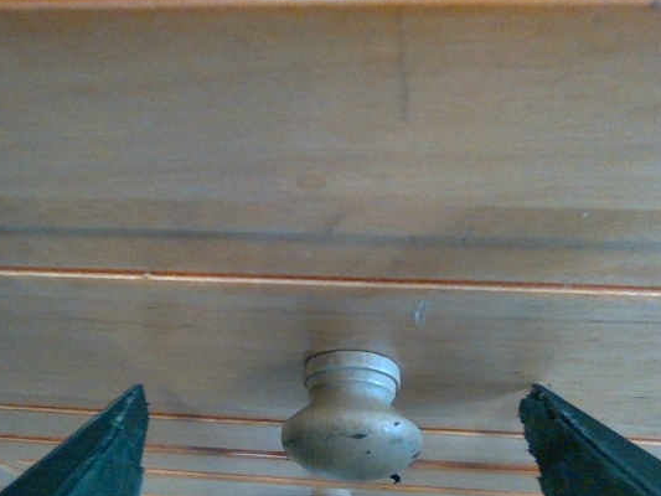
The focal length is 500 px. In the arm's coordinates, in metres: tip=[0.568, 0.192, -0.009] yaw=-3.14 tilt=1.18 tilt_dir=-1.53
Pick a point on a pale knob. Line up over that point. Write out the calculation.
Pale knob: pixel (351, 422)
Spot straight below the gripper: (326, 396)
Error right in the picture ≈ 0.004 m
Error up in the picture ≈ -0.012 m
Picture right, in the arm's axes = (cos(yaw), sin(yaw)) = (cos(-3.14), sin(-3.14)) = (-1.000, -0.002)
Picture up, in the arm's axes = (-sin(yaw), cos(yaw)) = (0.002, -1.000)
Move = error right × picture right + error up × picture up = 0.004 × (-1.000, -0.002) + (-0.012) × (0.002, -1.000) = (-0.004, 0.012) m
Target = tip + move = (0.568, 0.192) + (-0.004, 0.012) = (0.564, 0.204) m
Length of the move = √((-0.004)² + 0.012²) = 0.013 m
Lined up to begin with (within 0.02 m)? 0.013 < 0.02, so yes
